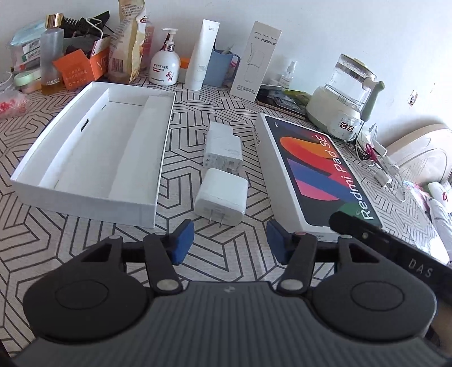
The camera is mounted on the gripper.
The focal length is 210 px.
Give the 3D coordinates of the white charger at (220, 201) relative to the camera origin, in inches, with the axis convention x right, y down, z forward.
(-0.3, 1.1, 8.4)
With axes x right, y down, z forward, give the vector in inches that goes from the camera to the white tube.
(-2.5, -11.0, 16.9)
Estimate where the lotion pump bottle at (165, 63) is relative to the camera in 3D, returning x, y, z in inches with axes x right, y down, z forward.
(-5.8, -10.3, 16.9)
